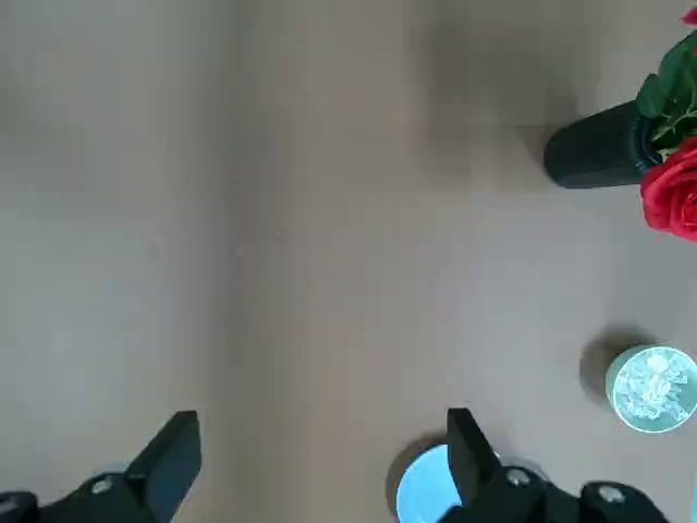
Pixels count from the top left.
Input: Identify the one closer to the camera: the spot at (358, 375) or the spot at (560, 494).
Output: I'd say the spot at (560, 494).
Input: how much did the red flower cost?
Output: can't tell from the photo
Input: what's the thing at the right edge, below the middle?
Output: a round container with clear, crinkly pieces inside
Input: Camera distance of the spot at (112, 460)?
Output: The spot at (112, 460) sits about 67.2cm away.
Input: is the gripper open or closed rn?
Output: open
